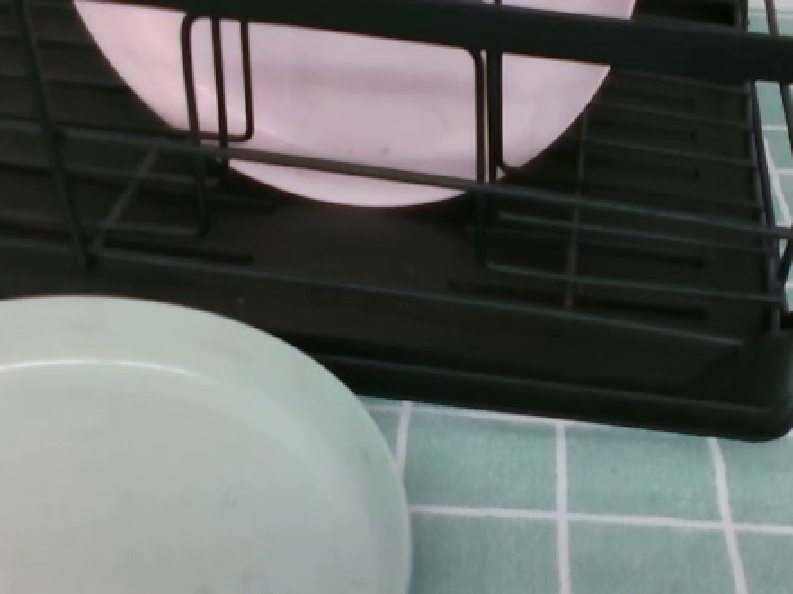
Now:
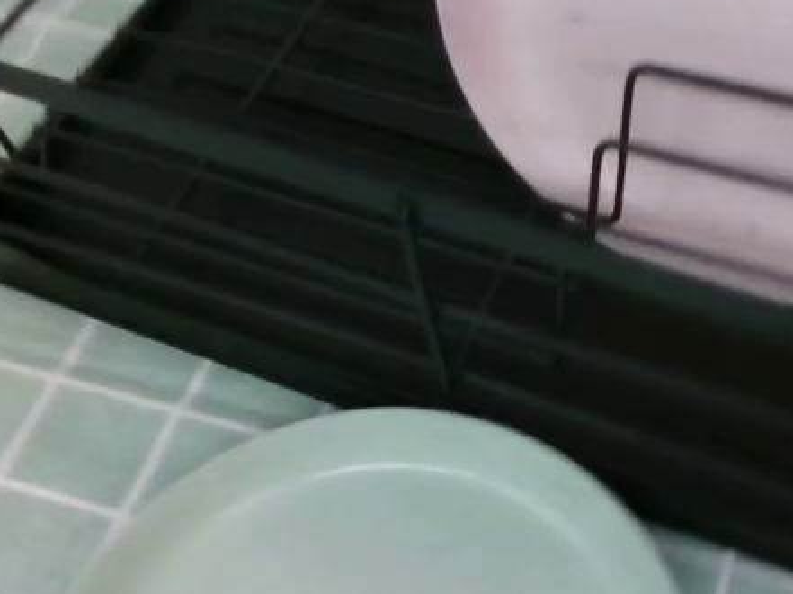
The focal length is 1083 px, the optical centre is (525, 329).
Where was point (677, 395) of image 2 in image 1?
[331, 266]
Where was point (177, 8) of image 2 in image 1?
out of view
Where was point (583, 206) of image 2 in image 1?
[213, 129]
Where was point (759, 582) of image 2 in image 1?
[438, 415]
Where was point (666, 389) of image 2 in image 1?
[320, 263]
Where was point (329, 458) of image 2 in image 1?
out of view
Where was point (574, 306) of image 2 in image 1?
[217, 211]
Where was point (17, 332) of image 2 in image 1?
out of view
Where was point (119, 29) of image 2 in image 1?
out of view
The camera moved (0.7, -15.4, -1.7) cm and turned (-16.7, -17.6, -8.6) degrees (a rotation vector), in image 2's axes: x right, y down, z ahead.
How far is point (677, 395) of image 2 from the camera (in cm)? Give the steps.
Match in image 1: (331, 266)
Lens distortion: small
Without the rotation = (331, 266) rotated by (16.7, 17.6, 8.6) degrees = (703, -71)
Disparity in y = -71 − 395 = -466 px
Pixels from centre = -71 − 329 = -400 px
Depth = (focal length × move down − pixels from centre × move ahead) ÷ disparity = (1083 × (-15.4) − (-400) × (-1.7)) ÷ (-466) = (-16678.2 − 680) ÷ (-466) = -17358.2 ÷ (-466) = 37.2 cm
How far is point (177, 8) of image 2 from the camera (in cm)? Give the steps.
Match in image 1: out of view, so can't triangulate
Estimated depth ≈ 50.2 cm
